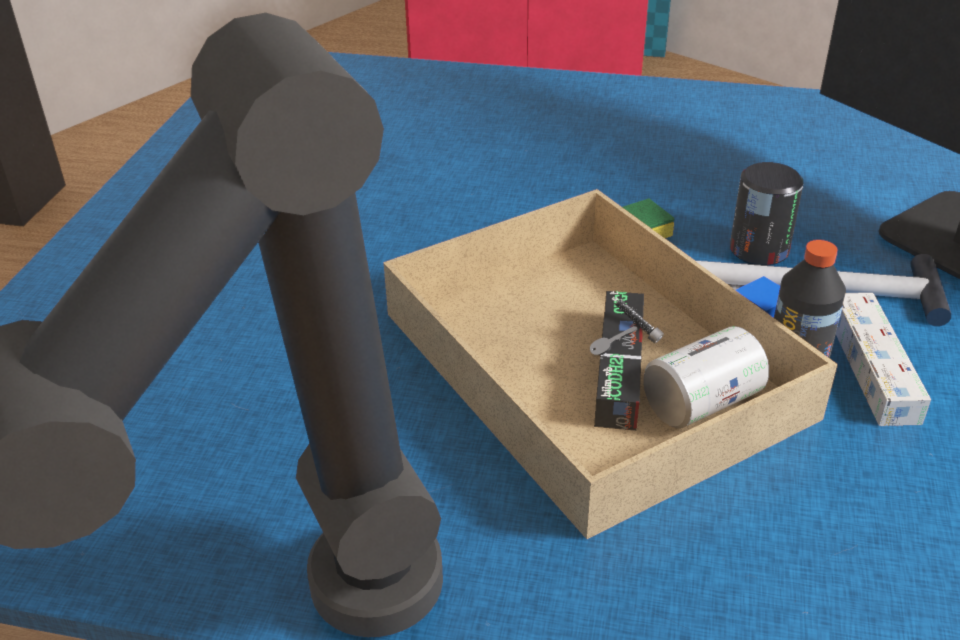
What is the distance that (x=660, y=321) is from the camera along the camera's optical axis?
119.6cm

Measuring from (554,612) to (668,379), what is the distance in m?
0.267

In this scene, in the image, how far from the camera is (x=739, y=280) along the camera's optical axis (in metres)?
1.240

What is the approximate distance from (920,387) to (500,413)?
1.410ft

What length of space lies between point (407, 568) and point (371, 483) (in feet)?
0.409

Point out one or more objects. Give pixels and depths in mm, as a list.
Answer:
- box (880, 363): 1081 mm
- bolt (640, 322): 1116 mm

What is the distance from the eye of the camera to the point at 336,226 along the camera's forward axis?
644 millimetres

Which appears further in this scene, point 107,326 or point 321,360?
point 321,360

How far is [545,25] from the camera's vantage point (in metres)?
2.641

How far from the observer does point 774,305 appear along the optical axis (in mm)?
1143

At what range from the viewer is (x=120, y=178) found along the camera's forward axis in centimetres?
148.3

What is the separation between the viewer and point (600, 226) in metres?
1.304

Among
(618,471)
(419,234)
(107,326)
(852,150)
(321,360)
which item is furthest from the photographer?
(852,150)

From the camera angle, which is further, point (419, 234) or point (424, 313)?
point (419, 234)

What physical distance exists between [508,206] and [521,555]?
59.9 centimetres

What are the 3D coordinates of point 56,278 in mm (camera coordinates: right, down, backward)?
(-529, -52, -1288)

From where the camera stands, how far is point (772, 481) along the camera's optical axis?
3.282ft

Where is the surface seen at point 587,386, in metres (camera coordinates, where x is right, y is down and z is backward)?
(0.116, 0.072, -1.109)
